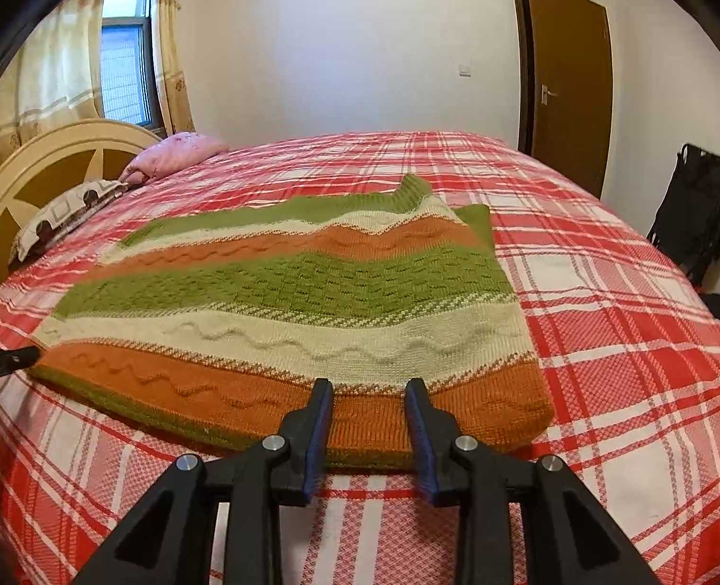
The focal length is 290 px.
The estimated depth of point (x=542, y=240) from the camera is 0.231m.
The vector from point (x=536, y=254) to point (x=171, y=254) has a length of 0.311m.
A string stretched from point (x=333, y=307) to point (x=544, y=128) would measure 2.330m.
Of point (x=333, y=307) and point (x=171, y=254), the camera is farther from point (x=171, y=254).
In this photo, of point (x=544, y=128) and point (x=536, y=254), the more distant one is point (x=544, y=128).
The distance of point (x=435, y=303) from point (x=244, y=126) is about 2.505m.
